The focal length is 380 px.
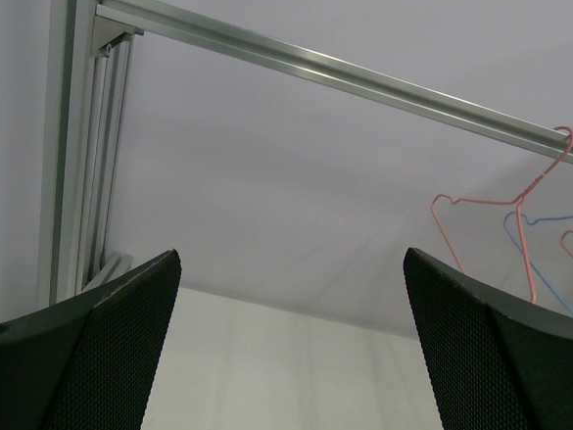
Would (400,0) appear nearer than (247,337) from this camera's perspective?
Yes

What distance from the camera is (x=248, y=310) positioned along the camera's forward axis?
807mm

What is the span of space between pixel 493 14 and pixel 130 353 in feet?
2.432

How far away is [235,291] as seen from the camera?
2.759 feet

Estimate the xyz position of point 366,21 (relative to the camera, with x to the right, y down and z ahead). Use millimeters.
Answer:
(132, -319, 621)

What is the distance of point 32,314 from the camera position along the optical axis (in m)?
0.089

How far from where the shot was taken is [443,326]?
109 millimetres

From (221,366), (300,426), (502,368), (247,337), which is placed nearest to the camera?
(502,368)

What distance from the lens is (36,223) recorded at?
476 mm

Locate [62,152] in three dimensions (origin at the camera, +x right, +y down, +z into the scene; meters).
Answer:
(-0.243, -0.068, 0.416)

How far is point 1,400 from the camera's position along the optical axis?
6.2 centimetres

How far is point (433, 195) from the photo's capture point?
2.506 feet

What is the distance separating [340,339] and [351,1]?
0.635m

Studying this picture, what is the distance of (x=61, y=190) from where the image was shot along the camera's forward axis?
43.2 centimetres

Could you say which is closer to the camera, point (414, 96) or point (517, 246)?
point (414, 96)

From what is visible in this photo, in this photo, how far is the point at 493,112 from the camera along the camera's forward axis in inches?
16.62

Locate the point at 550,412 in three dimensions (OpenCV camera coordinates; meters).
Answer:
(0.046, 0.034, 0.065)

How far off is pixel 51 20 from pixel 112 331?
390mm

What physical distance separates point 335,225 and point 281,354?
0.271 meters

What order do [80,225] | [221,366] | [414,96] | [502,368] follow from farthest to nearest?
[221,366] > [80,225] > [414,96] > [502,368]

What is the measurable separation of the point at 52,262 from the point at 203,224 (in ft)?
1.104

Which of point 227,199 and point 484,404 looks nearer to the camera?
point 484,404

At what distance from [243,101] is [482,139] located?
1.505 feet
